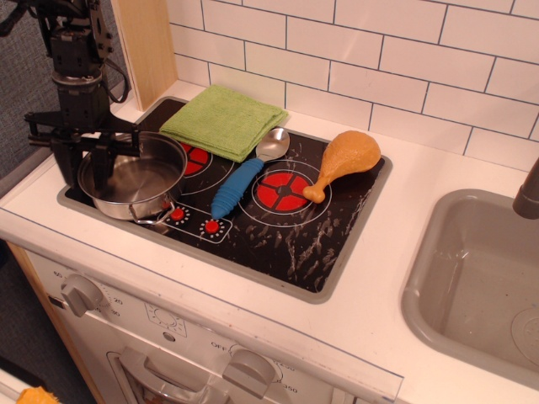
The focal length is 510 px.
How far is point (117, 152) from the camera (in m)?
0.47
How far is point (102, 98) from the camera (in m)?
0.46
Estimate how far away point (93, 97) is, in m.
0.44
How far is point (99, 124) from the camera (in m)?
0.46
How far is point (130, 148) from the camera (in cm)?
46.8
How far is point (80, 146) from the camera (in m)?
0.47
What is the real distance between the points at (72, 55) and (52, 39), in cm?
1.8
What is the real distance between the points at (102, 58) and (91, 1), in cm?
5.1
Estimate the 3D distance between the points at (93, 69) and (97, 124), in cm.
5.0
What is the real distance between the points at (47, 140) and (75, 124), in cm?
3.8
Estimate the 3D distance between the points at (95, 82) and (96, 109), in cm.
3.0
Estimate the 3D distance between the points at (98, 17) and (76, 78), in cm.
5.3
